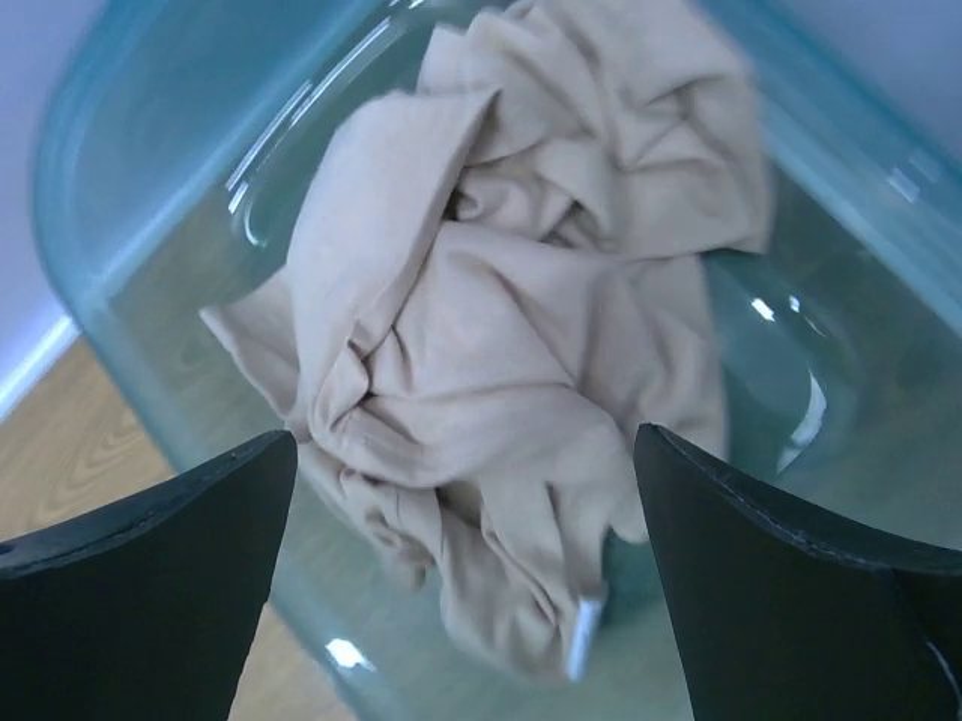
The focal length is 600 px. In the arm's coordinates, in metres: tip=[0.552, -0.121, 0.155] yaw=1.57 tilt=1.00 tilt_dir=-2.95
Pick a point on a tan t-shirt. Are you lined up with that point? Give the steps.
Tan t-shirt: at (496, 361)
Spot straight below the gripper: (550, 433)
Error right in the image ≈ -0.007 m
Error up in the image ≈ 0.026 m
Image right, in the arm's axes = (cos(yaw), sin(yaw)) = (cos(1.57), sin(1.57)) = (0.001, 1.000)
Image up, in the arm's axes = (-sin(yaw), cos(yaw)) = (-1.000, 0.001)
Move = error right * image right + error up * image up = -0.007 * (0.001, 1.000) + 0.026 * (-1.000, 0.001) = (-0.026, -0.007) m
Target = tip + move = (0.552, -0.121) + (-0.026, -0.007) = (0.526, -0.128) m
Distance to move = sqrt((-0.026)^2 + (-0.007)^2) = 0.027 m
Lined up (within 0.02 m)? 0.027 >= 0.02, so no
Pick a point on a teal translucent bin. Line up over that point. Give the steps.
Teal translucent bin: at (90, 164)
Spot straight below the gripper: (550, 433)
Error right in the image ≈ -0.180 m
Error up in the image ≈ 0.116 m
Image right, in the arm's axes = (cos(yaw), sin(yaw)) = (cos(1.57), sin(1.57)) = (0.001, 1.000)
Image up, in the arm's axes = (-sin(yaw), cos(yaw)) = (-1.000, 0.001)
Move = error right * image right + error up * image up = -0.180 * (0.001, 1.000) + 0.116 * (-1.000, 0.001) = (-0.116, -0.180) m
Target = tip + move = (0.552, -0.121) + (-0.116, -0.180) = (0.436, -0.301) m
Distance to move = sqrt((-0.116)^2 + (-0.180)^2) = 0.214 m
Lined up already (within 0.02 m)? 0.214 >= 0.02, so no
